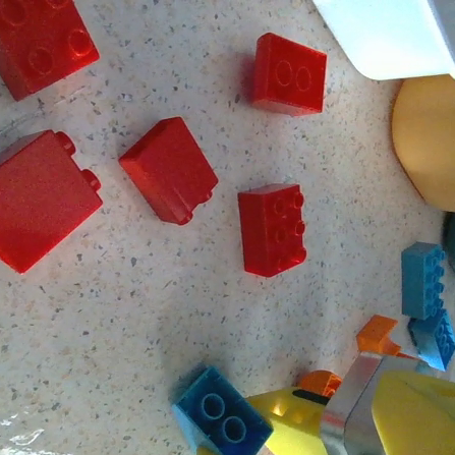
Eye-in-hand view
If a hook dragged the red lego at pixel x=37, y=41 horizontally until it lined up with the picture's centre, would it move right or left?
right

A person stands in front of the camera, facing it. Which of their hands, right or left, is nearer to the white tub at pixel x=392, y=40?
left

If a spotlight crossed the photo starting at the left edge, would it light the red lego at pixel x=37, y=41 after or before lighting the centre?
before

